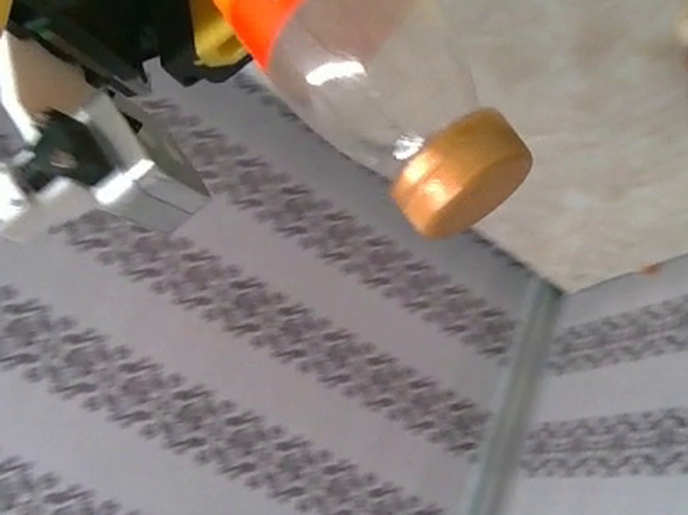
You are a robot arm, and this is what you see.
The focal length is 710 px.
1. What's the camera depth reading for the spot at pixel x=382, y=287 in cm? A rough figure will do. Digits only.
85
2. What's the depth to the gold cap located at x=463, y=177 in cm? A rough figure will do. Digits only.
20
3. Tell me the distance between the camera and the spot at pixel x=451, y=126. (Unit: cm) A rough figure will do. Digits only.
20
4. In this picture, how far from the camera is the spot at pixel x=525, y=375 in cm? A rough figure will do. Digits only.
88
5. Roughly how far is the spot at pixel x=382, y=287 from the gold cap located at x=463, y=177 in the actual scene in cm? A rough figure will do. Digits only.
66
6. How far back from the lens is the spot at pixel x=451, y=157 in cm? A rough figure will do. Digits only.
20
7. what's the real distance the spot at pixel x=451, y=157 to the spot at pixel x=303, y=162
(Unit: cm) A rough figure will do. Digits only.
67
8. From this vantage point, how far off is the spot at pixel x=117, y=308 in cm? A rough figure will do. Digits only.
71
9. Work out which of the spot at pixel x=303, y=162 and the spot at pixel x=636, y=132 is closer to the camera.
spot at pixel x=636, y=132
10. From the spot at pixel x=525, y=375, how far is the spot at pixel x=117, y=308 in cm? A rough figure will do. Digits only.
49
